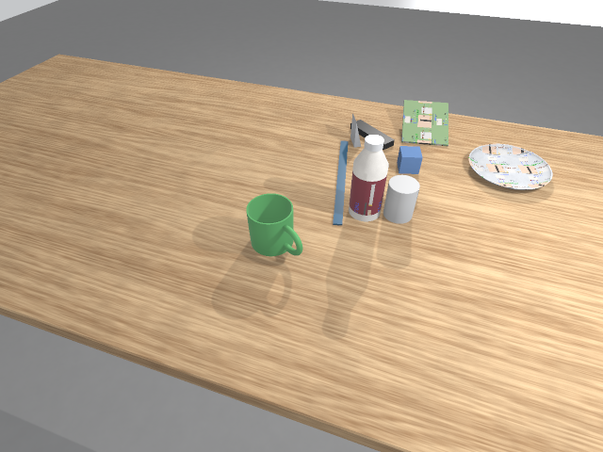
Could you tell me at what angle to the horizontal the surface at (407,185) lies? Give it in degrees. 0
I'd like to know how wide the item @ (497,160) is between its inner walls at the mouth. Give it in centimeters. 15.3
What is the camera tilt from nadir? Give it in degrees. 46
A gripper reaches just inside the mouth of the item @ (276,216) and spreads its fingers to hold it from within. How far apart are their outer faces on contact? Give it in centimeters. 6.9
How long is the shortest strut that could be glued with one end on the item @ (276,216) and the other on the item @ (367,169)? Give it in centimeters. 11.6
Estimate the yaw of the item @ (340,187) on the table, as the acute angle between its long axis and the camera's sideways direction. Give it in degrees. 83
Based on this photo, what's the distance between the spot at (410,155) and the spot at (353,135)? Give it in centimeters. 14.7
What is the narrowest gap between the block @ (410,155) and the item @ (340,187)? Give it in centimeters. 10.5
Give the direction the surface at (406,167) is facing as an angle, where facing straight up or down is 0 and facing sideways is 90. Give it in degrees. 90
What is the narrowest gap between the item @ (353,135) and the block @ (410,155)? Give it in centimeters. 9.1
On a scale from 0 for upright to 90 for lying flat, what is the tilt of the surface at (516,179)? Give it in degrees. 90
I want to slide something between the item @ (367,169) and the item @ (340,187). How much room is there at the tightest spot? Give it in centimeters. 1.0
